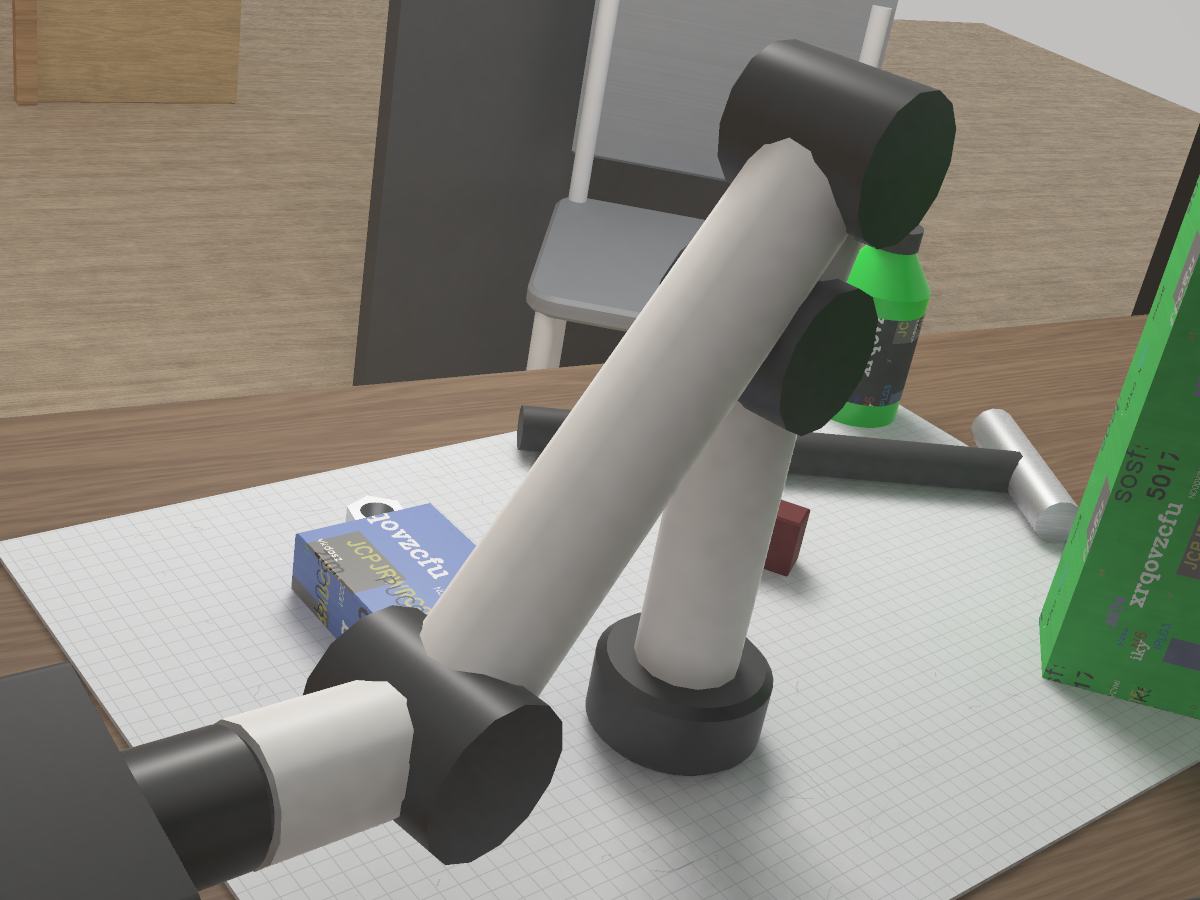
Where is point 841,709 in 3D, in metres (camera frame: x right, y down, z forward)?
(0.107, 0.115, 0.673)

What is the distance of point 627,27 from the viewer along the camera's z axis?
2181 mm

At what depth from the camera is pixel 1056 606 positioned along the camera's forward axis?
2.392 ft

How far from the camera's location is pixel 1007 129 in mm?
5033

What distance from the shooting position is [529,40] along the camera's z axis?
7.394ft

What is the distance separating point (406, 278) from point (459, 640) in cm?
192.9

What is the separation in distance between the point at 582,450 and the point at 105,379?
2.21 m

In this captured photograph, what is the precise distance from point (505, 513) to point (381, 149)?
1.84 m

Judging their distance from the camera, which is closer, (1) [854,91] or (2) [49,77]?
(1) [854,91]

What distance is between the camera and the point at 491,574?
0.47m

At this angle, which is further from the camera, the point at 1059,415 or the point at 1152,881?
the point at 1059,415

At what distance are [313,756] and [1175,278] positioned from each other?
428 mm

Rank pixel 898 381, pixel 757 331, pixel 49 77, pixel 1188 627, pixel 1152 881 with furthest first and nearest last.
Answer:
pixel 49 77 > pixel 898 381 > pixel 1188 627 > pixel 1152 881 > pixel 757 331

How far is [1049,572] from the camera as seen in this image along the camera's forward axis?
81.1 centimetres

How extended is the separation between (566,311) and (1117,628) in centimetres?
131.7

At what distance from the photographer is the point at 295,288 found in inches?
117.25

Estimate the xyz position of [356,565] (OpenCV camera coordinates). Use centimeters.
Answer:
(-10.5, 5.0, 65.6)

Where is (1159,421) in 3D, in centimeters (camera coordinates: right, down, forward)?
(24.1, -1.2, 65.3)

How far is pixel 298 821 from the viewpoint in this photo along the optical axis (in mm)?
421

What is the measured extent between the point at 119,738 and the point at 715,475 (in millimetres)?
250

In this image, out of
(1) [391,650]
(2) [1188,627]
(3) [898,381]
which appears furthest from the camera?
(3) [898,381]

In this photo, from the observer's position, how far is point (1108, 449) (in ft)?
2.30
